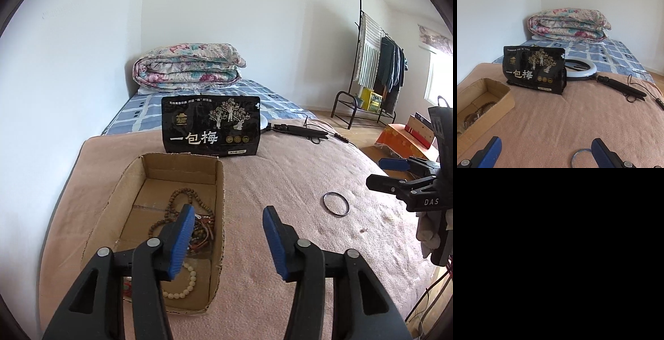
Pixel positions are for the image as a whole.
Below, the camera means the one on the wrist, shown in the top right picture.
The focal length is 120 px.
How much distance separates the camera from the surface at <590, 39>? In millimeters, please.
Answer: 1054 mm.
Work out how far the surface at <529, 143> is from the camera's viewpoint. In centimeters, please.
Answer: 25.1 cm.
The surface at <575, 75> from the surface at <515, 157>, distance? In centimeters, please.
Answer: 34.7 cm.
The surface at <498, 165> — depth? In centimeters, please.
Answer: 19.6 cm.
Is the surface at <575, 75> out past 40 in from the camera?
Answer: No.
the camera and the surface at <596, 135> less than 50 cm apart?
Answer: Yes.
